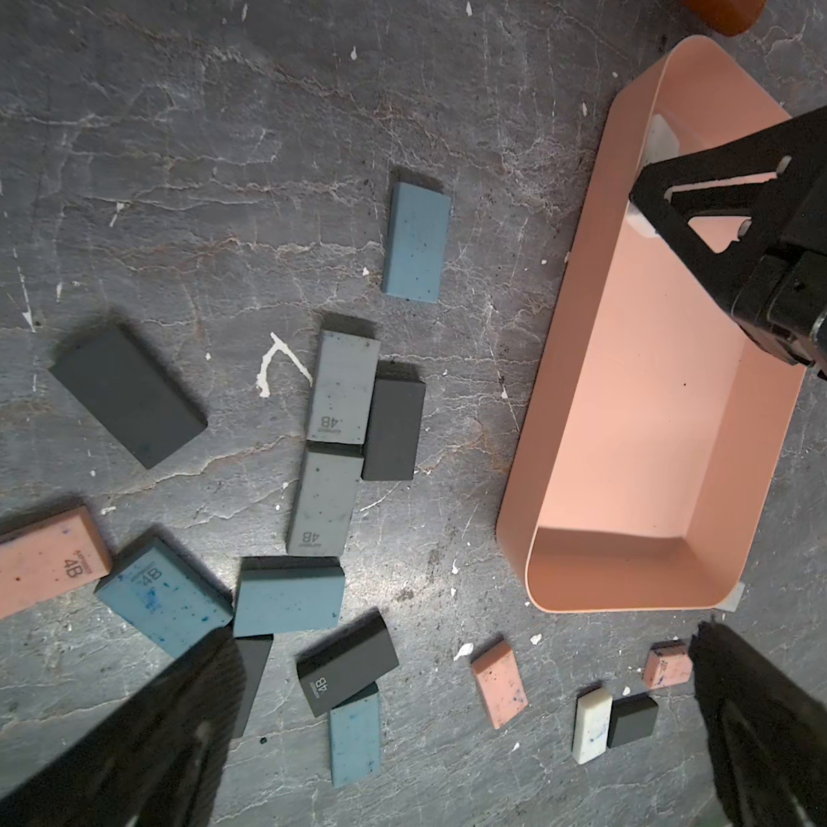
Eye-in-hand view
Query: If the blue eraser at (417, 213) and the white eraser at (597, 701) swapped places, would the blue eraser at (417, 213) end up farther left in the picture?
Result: No.
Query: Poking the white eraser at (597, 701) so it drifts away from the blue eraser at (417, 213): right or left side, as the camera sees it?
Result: Left.
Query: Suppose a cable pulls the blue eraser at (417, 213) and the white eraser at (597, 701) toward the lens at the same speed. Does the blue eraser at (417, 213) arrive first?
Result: Yes.
